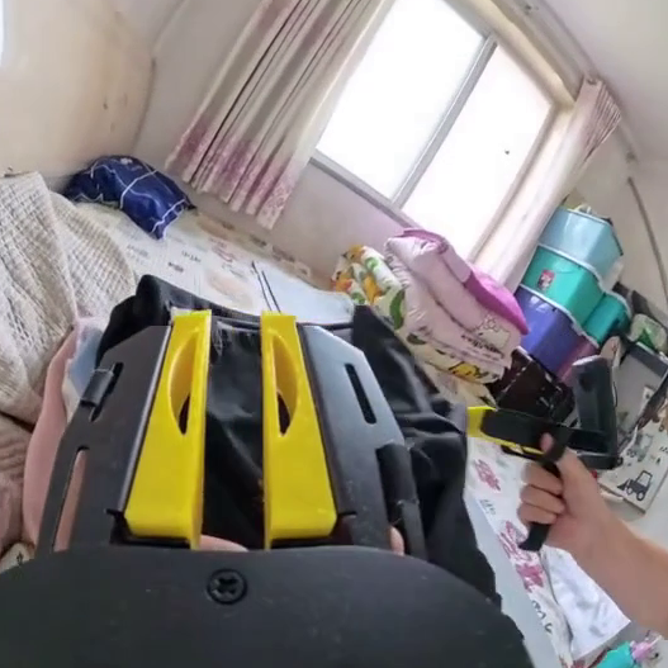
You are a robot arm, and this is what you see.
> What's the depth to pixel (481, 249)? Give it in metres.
I'd say 2.994 m.
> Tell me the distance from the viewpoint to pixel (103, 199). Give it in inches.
Roughly 43.1 in from the viewpoint.
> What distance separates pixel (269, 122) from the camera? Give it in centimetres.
About 179.6 cm from the camera.
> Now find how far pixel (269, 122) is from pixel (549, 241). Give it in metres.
They're about 2.318 m apart.
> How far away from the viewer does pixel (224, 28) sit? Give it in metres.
1.532 m, roughly.
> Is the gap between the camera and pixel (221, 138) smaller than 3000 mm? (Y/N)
Y
